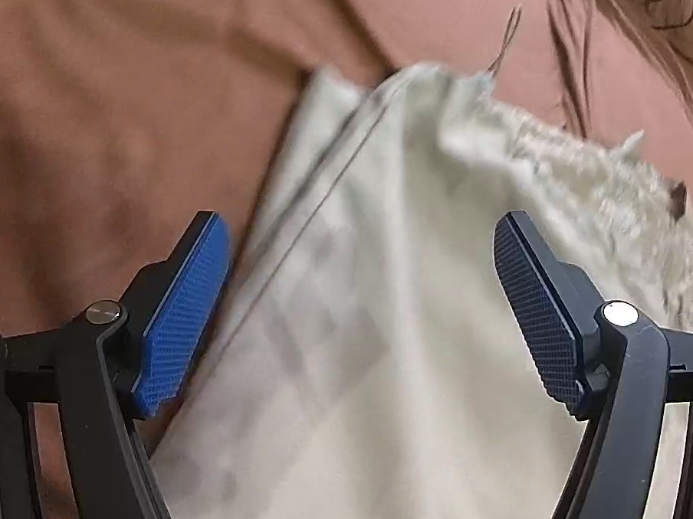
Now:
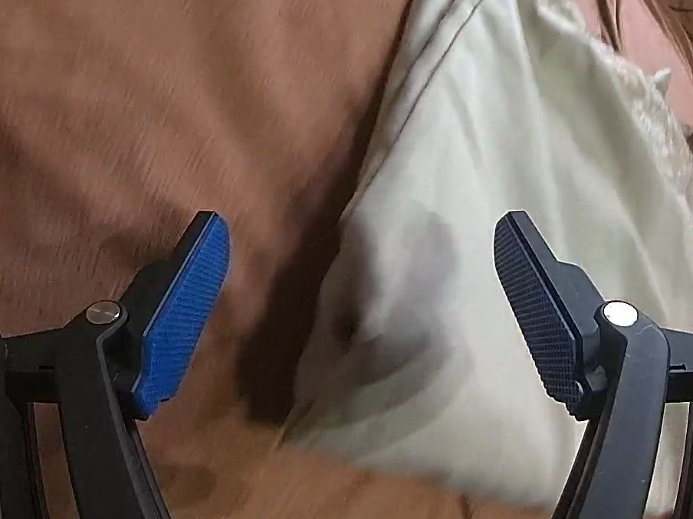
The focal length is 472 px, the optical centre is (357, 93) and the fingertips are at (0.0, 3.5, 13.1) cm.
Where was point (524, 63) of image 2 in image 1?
[413, 222]
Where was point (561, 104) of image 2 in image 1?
[468, 251]
